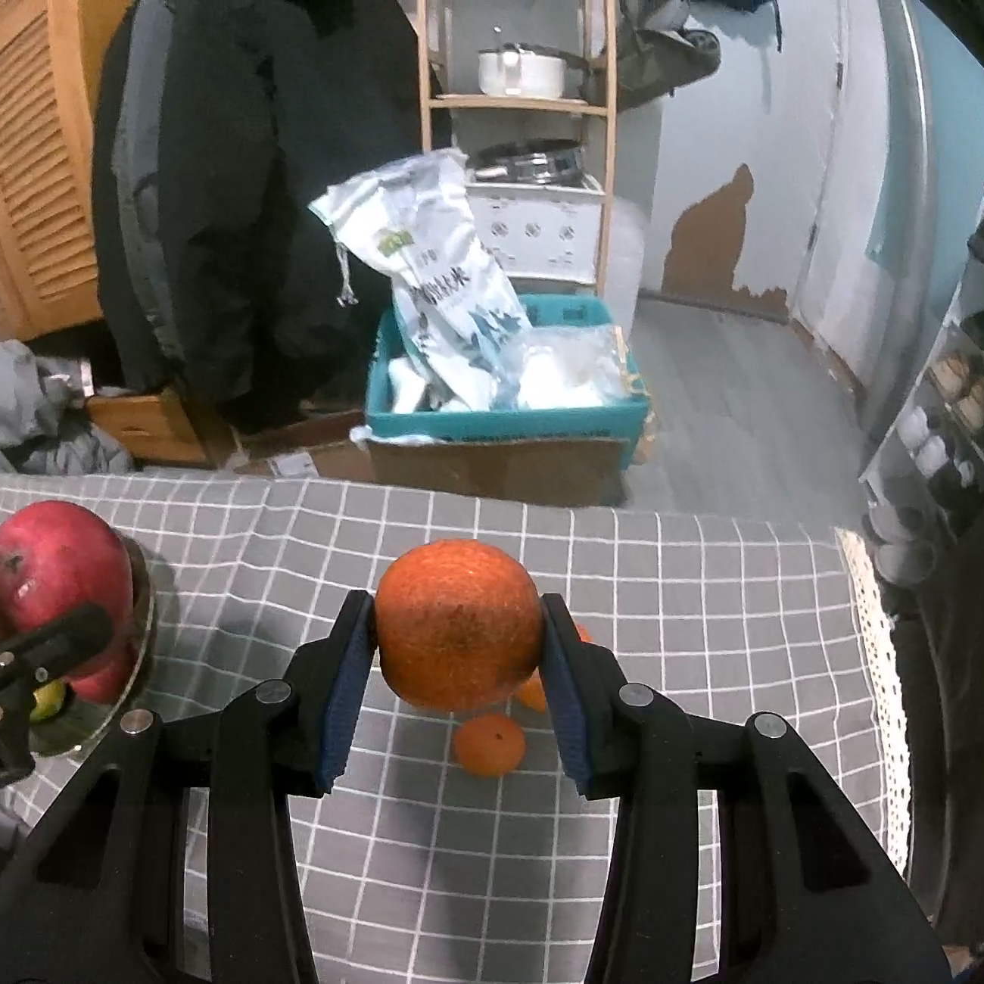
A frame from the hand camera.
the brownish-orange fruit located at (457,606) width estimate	3.8 centimetres.
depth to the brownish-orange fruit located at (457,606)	9.7 centimetres.
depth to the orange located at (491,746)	26.5 centimetres.
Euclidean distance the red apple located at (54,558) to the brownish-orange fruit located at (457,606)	14.0 centimetres.
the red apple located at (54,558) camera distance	11.6 centimetres.
